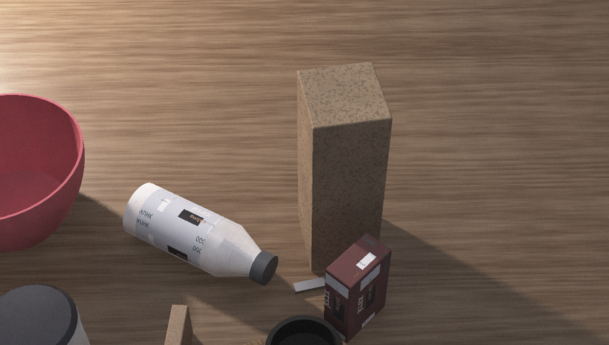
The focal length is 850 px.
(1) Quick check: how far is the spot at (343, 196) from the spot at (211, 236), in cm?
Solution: 13.0 centimeters
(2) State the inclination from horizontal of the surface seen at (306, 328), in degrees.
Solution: 88 deg
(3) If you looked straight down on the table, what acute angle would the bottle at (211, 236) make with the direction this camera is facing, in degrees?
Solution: 60 deg
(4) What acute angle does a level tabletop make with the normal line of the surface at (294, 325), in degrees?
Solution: 1 deg
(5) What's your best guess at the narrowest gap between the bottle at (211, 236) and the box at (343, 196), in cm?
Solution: 3.1 centimeters
